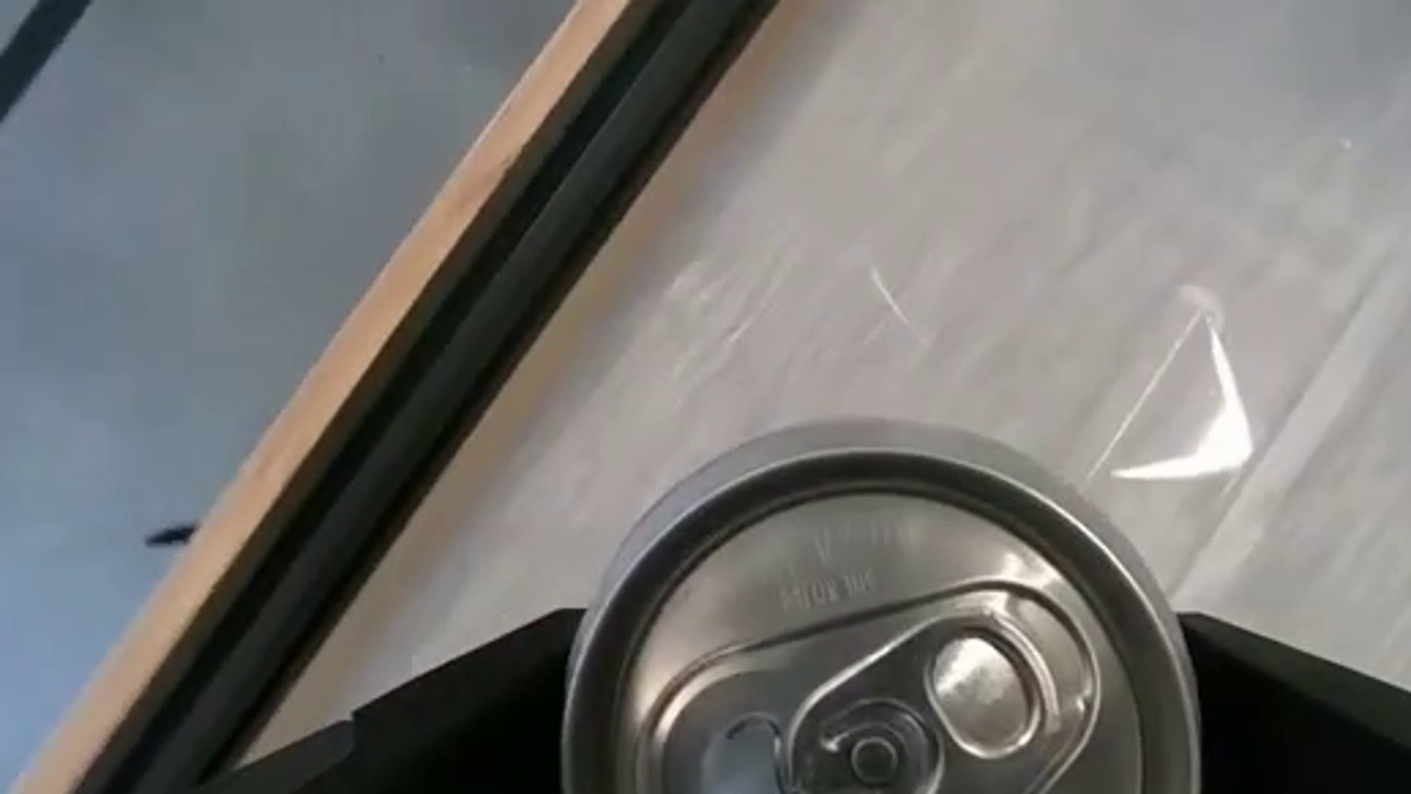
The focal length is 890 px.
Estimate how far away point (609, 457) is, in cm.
20.4
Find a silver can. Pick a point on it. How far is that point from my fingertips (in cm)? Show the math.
Where the fingertips would meet: pixel (893, 654), depth: about 11.0 cm
Silver can: pixel (880, 732), depth: about 8.2 cm
Forward = object depth - fingertip depth = 8.2 - 11.0 = -2.8 cm
Right of the fingertips: about -0.4 cm
Down from the fingertips: about 0.2 cm
Distance = sqrt(forward^2 + right^2 + down^2) = sqrt((-2.8)^2 + (-0.4)^2 + 0.2^2) = 2.8 cm
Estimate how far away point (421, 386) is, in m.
0.20
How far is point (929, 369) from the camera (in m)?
0.20
